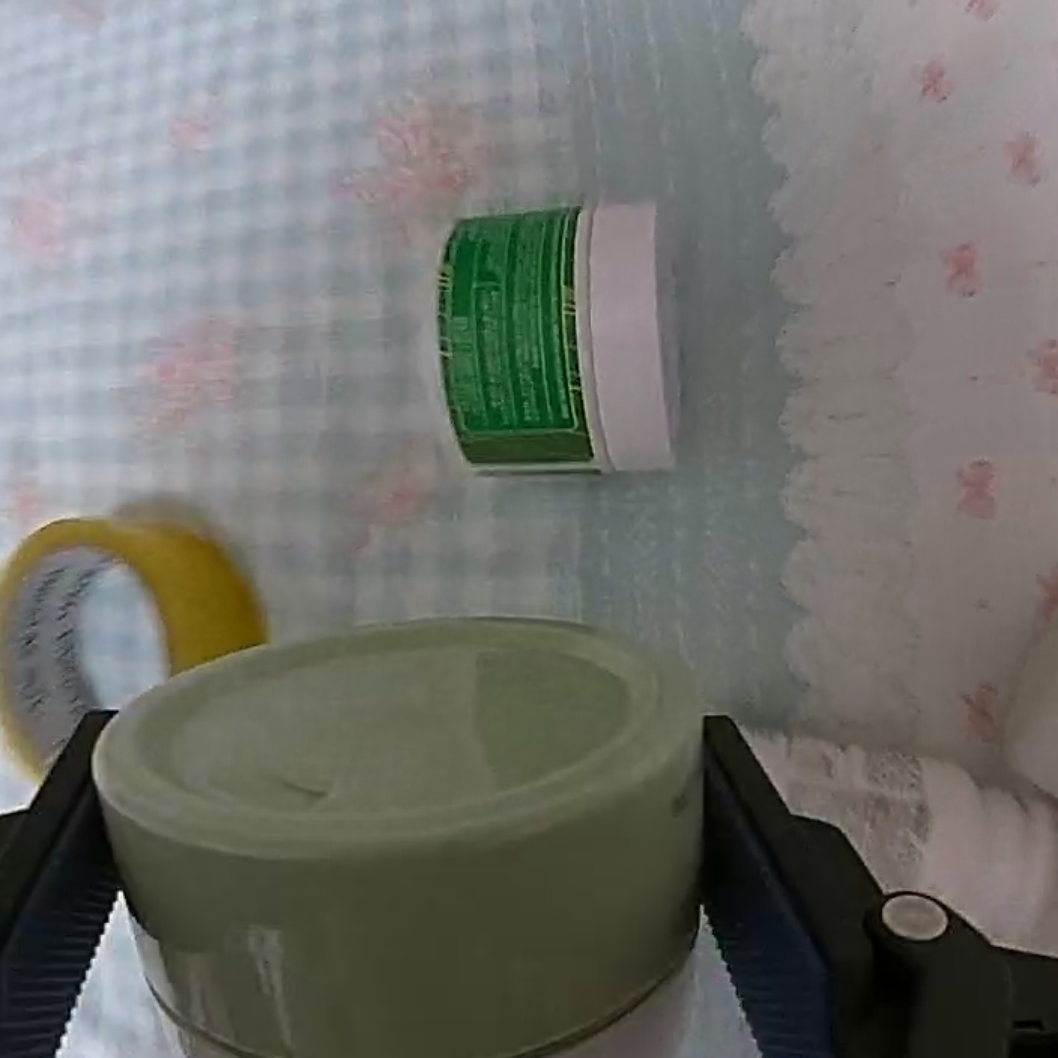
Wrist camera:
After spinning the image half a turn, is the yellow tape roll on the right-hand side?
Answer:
Yes.
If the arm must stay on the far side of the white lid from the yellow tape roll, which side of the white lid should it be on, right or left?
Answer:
Right.
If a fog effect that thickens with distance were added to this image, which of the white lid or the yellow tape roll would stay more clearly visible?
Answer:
The white lid.
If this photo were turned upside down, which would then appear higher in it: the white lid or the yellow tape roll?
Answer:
The yellow tape roll.
